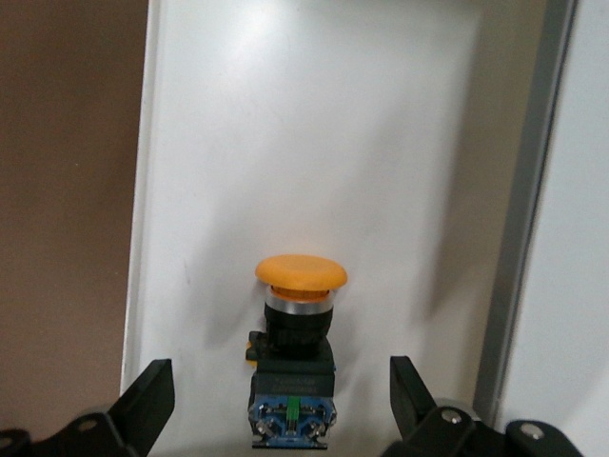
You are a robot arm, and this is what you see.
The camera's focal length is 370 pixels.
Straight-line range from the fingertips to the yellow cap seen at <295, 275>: 0.043 metres.
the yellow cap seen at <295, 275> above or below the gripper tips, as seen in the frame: Above.
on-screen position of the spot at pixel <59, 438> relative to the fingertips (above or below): Below.
